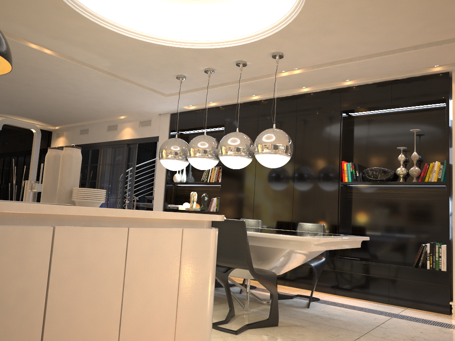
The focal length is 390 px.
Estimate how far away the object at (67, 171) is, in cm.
140.6
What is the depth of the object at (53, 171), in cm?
147.1
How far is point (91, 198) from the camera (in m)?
1.339
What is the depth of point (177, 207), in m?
6.753
